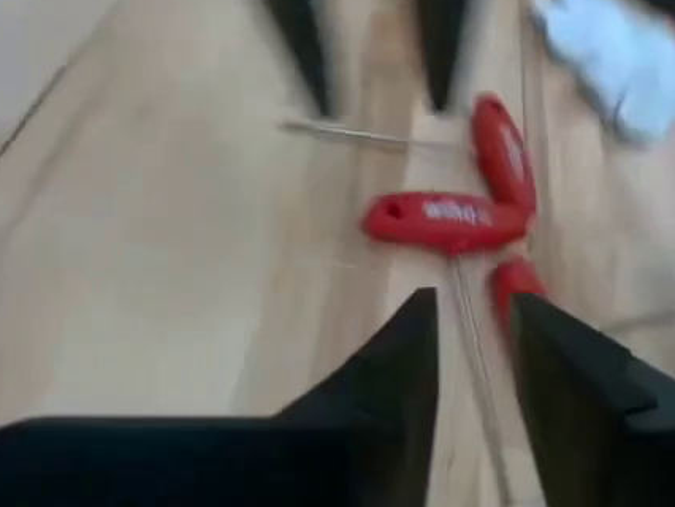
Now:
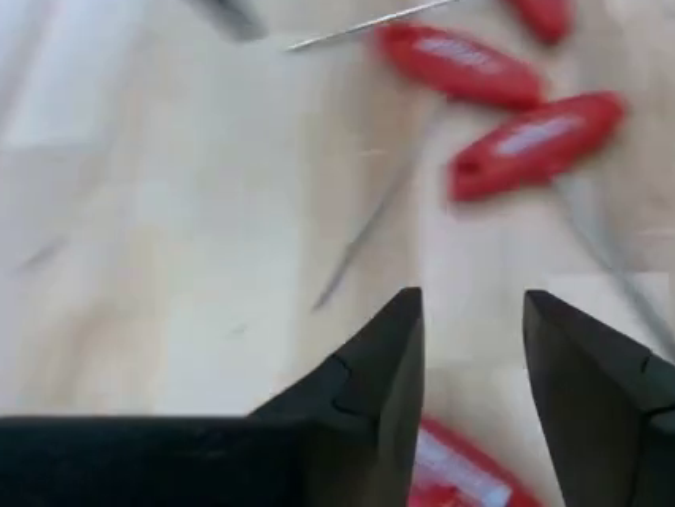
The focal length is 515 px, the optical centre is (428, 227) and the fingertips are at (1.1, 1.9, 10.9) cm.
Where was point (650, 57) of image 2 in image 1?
[577, 263]
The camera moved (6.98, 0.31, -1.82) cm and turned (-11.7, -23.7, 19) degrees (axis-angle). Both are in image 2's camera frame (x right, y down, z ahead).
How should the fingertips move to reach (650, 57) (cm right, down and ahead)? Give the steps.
Same point in image 1: (577, 263)
Lens distortion: small
Without the rotation = (577, 263) rotated by (11.7, 23.7, -19) degrees = (845, 46)
Disparity in x = 845 - 650 = 195 px
Pixels from centre = 845 - 428 = 417 px
Depth = (focal length * move right - pixels from centre * move ahead) / disparity = (515 * 6.98 - 417 * (-1.82)) / 195 = (3594.7 - (-758.94)) / 195 = 4353.64 / 195 = 22.3 cm
Right of the camera = (x - centre x) * depth / focal length = (650 - 428) * 22.3 / 515 = 9.6 cm
Down from the camera = (y - centre y) * depth / focal length = (57 - 227) * 22.3 / 515 = -7.4 cm
Offset = (right, down, depth) - fingertips = (9.6, -7.4, 22.3) - (1.1, 1.9, 10.9) = (8.5, -9.3, 11.4) cm
Between the fingers? no
